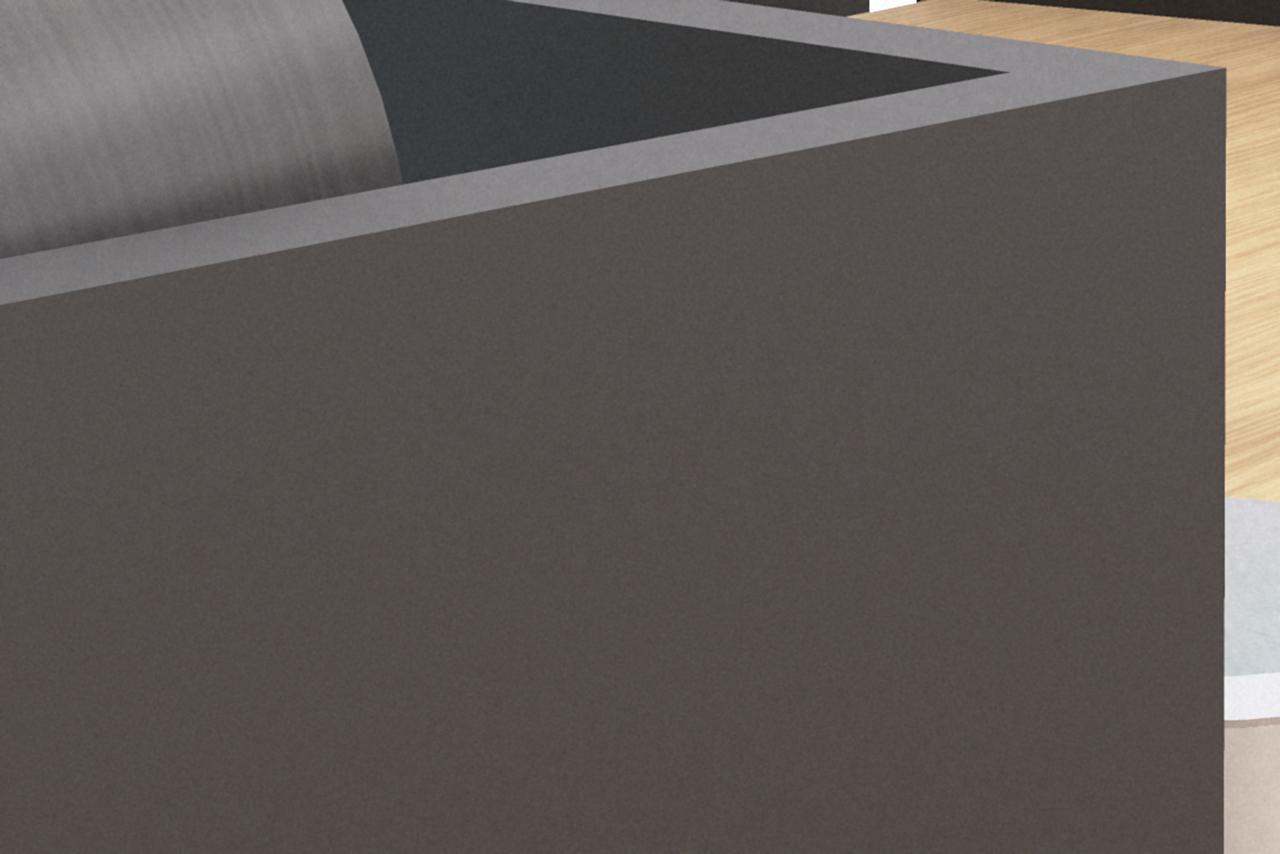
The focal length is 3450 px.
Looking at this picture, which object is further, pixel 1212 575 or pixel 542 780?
pixel 1212 575

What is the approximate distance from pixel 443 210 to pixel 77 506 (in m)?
0.039

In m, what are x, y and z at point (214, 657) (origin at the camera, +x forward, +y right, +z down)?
(0.260, -0.032, 0.017)

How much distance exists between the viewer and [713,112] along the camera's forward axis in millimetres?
356

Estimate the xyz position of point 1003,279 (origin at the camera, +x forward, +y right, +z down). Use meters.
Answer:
(0.305, 0.032, -0.013)

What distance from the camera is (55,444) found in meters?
0.248

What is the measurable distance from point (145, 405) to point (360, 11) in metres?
0.159

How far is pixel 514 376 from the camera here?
0.895 ft

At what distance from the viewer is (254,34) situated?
0.981 feet

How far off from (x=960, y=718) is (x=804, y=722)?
0.019 metres

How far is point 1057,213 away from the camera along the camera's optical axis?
30.8cm

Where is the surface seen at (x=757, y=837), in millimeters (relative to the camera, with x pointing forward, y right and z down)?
(298, 10, 35)

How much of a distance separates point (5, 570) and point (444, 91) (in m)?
0.156

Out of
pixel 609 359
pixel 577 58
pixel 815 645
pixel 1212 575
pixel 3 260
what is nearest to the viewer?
pixel 3 260

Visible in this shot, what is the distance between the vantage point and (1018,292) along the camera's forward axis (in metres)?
0.306

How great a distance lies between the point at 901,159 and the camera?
29.5 centimetres

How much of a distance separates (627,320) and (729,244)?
1.2 cm

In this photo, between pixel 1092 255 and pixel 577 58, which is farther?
pixel 577 58

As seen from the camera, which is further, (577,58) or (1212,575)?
(577,58)

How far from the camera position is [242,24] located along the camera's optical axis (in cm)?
29.9

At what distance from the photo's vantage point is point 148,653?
25.6 centimetres

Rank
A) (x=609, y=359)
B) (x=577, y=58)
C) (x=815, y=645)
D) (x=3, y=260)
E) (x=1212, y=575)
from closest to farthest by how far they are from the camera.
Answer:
1. (x=3, y=260)
2. (x=609, y=359)
3. (x=815, y=645)
4. (x=1212, y=575)
5. (x=577, y=58)

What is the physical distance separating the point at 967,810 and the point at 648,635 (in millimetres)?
44
